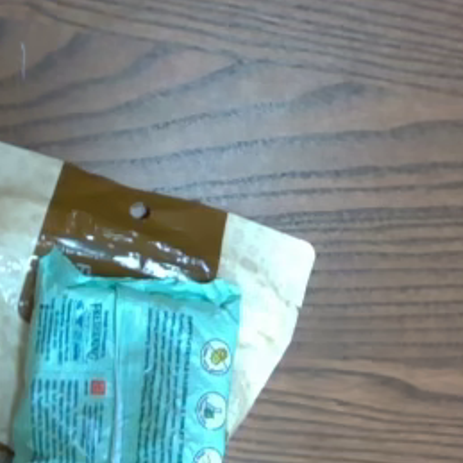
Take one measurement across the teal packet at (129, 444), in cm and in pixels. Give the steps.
Actual size ~ 7.3 cm
Edge pixels: (14, 430), (221, 456)
Apparent size = sqrt((221 - 14)**2 + (456 - 430)**2) = 209 px
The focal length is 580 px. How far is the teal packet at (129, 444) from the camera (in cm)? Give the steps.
Distance from the camera = focal length * actual size / apparent size = 580 * 7.3 / 209 = 20.3 cm
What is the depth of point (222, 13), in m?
0.231
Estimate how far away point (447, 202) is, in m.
0.259
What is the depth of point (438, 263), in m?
0.262
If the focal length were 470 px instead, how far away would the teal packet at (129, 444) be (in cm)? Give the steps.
Distance from the camera = focal length * actual size / apparent size = 470 * 7.3 / 209 = 16.4 cm
